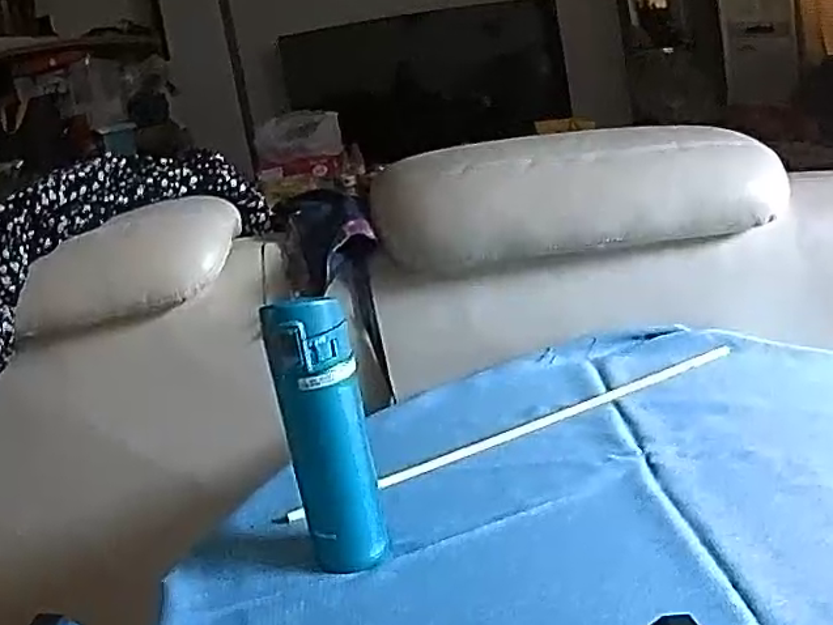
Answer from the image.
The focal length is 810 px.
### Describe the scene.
A teal bottle and a thin white stick are on a surface covered with blue cloth. Behind them is cream, leather-like seating with padded cushions and a dark floral fabric draped over the left side. The dim background has a large dark screen and assorted clutter.

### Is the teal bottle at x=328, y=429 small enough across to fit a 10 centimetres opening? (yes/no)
Yes.

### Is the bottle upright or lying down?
Standing upright

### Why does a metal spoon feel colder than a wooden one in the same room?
Metal conducts heat away from your hand faster than wood does.

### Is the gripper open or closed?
The gripper looks open, with its dark tips far apart at the bottom edge.

